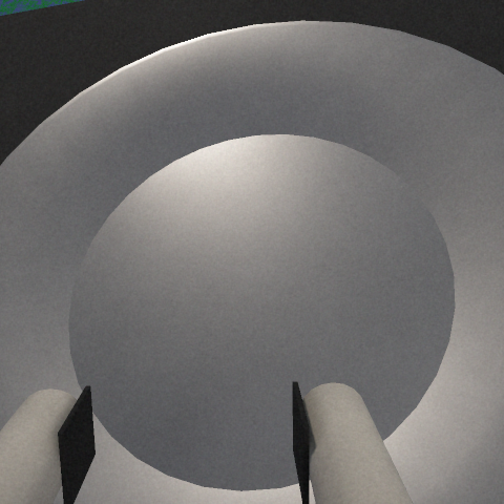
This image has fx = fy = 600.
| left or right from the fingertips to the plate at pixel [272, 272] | Right |
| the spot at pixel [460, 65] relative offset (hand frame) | Right 4.1 inches, then up 3.4 inches, then forward 5.8 inches |
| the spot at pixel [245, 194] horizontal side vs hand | Right |
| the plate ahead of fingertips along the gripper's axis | 4.7 inches |
